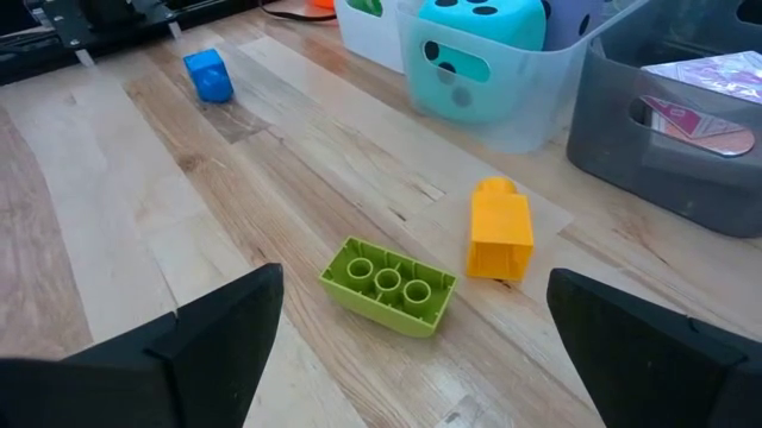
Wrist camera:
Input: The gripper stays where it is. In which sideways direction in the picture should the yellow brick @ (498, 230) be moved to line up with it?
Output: left
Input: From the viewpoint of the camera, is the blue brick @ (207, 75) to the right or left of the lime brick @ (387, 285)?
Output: left
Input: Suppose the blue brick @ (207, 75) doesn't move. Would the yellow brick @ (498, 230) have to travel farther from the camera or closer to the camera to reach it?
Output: farther
